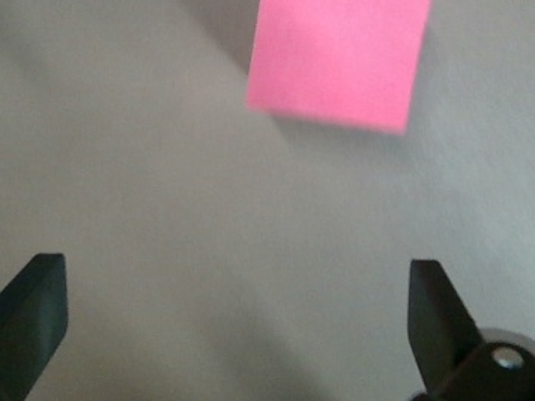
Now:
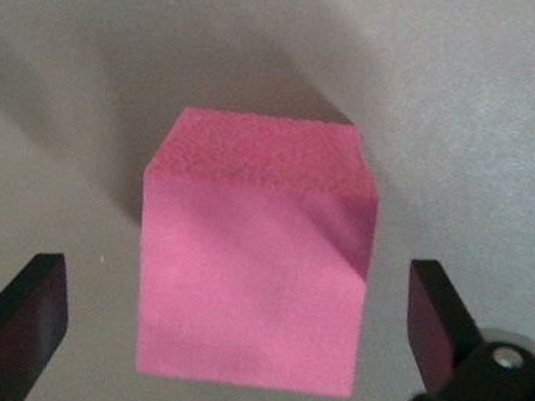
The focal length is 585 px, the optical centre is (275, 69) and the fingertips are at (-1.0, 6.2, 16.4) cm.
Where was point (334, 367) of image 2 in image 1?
[394, 106]
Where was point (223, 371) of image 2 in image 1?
[311, 107]
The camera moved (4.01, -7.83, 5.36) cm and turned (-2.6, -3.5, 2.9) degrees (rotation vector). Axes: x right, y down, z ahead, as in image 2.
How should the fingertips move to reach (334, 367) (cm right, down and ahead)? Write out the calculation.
Same point in image 1: (394, 106)
Lens distortion: small
With the camera's turn undone = (394, 106) rotated by (2.6, 3.5, -2.9) degrees = (433, 73)
Shift in y = 73 - 367 = -294 px
Pixels from centre = 73 - 69 = 4 px
Depth = (focal length * move down - pixels from centre * move ahead) / shift = (585 * (-7.83) - 4 * 5.36) / (-294) = (-4580.55 - 21.44) / (-294) = -4601.99 / (-294) = 15.7 cm
Right of the camera = (x - centre x) * depth / focal length = (334 - 275) * 15.7 / 585 = 1.6 cm
Down from the camera = (y - centre y) * depth / focal length = (367 - 69) * 15.7 / 585 = 8.0 cm
Offset = (right, down, depth) - fingertips = (1.6, 8.0, 15.7) - (-1.0, 6.2, 16.4) = (2.6, 1.8, -0.7) cm
Is that point where the fingertips would close? maybe
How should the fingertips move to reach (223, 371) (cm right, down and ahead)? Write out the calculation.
Same point in image 1: (311, 107)
Lens distortion: small
With the camera's turn undone = (311, 107) rotated by (2.6, 3.5, -2.9) degrees = (348, 78)
Shift in y = 78 - 371 = -293 px
Pixels from centre = 78 - 69 = 9 px
Depth = (focal length * move down - pixels from centre * move ahead) / shift = (585 * (-7.83) - 9 * 5.36) / (-293) = (-4580.55 - 48.24) / (-293) = -4628.79 / (-293) = 15.8 cm
Right of the camera = (x - centre x) * depth / focal length = (223 - 275) * 15.8 / 585 = -1.4 cm
Down from the camera = (y - centre y) * depth / focal length = (371 - 69) * 15.8 / 585 = 8.2 cm
Offset = (right, down, depth) - fingertips = (-1.4, 8.2, 15.8) - (-1.0, 6.2, 16.4) = (-0.4, 2.0, -0.6) cm
Is that point where the fingertips would close? no
